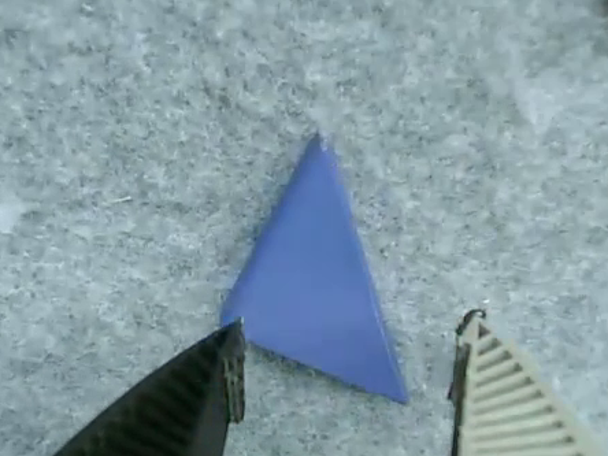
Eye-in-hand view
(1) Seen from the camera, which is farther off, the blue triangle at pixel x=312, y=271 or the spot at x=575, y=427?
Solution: blue triangle at pixel x=312, y=271
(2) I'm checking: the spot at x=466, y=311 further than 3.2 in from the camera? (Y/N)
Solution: Y
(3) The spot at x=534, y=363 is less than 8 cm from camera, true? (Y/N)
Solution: N
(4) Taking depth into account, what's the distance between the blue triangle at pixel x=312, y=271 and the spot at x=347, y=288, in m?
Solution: 0.008
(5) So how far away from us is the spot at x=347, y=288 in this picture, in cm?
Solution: 12.6
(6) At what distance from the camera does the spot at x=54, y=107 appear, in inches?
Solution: 4.7
